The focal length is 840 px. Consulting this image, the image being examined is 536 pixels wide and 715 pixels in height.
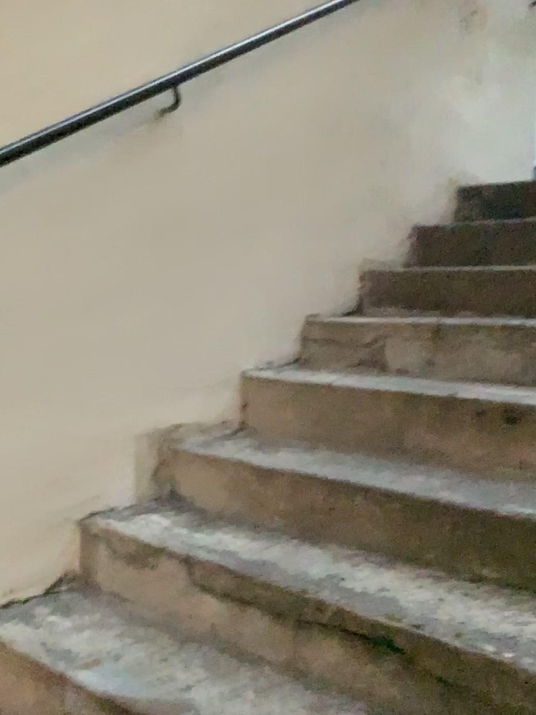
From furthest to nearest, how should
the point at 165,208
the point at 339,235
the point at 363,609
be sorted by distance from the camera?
the point at 339,235
the point at 165,208
the point at 363,609

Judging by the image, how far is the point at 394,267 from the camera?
301cm

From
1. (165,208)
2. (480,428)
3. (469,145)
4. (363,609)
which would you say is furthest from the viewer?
(469,145)

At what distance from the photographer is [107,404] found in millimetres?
2069

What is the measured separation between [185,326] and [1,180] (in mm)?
657

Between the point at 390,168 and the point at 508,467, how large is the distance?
60.0 inches

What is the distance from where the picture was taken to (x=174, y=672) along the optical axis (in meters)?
1.53

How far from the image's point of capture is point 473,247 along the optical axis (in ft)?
9.60

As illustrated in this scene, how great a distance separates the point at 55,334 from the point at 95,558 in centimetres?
53

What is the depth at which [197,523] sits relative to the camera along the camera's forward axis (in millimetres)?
2001

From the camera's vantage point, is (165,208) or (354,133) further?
(354,133)

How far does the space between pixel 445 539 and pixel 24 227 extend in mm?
1115

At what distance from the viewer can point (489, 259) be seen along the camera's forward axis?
2808mm

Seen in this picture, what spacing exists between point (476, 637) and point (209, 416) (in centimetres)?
117

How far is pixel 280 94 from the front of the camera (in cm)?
258

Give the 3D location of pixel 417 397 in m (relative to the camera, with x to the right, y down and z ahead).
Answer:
(0.37, 0.10, 2.12)

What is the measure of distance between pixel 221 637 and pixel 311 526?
13.4 inches

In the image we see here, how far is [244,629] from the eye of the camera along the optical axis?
1.59 m

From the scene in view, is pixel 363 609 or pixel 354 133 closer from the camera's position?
pixel 363 609

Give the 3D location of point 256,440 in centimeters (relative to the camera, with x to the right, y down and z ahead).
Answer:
(-3, 23, 230)

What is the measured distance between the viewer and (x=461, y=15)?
3420mm

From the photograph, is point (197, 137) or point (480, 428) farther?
point (197, 137)

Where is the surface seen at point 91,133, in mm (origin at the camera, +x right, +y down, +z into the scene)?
(-419, -530, 2009)
